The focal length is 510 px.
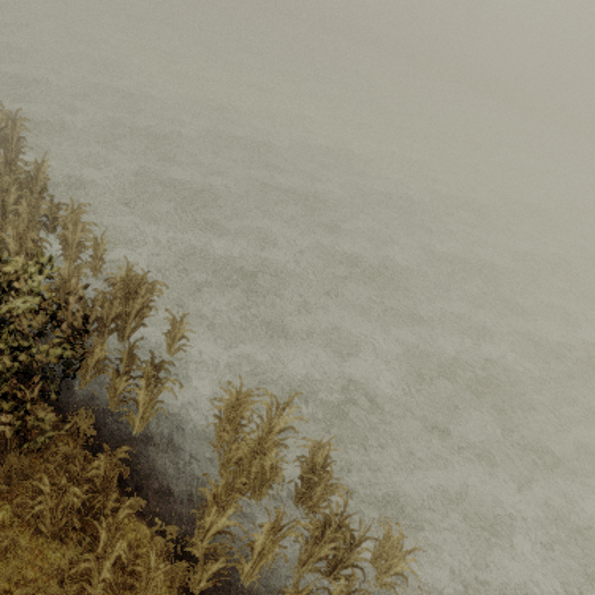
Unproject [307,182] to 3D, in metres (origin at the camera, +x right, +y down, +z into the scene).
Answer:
(0.33, -5.13, 22.46)

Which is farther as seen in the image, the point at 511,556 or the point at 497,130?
the point at 497,130

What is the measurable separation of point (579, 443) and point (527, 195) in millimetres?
21100

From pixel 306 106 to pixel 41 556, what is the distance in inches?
1252

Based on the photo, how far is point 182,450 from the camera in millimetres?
9667

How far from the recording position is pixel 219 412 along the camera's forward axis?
988cm

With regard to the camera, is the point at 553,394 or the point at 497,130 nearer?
the point at 553,394

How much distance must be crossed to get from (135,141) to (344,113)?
19676mm

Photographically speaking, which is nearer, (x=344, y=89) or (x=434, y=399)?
(x=434, y=399)

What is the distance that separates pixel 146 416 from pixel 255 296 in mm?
5906

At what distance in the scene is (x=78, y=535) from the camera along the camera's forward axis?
7.47 meters

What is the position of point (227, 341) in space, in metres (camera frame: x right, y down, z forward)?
(-1.83, 1.06, 12.62)

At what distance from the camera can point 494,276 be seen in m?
21.0

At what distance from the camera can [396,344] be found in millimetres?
15059

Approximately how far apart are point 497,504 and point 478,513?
656mm

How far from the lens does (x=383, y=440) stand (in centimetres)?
1191

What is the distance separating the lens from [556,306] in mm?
20669

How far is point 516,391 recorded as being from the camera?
50.1 ft

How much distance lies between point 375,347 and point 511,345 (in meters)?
5.22

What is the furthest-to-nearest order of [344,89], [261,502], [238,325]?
[344,89]
[238,325]
[261,502]

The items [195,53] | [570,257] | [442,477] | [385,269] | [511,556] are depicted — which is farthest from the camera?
[195,53]

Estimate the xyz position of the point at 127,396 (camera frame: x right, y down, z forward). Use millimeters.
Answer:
(-3294, 1882, 9444)
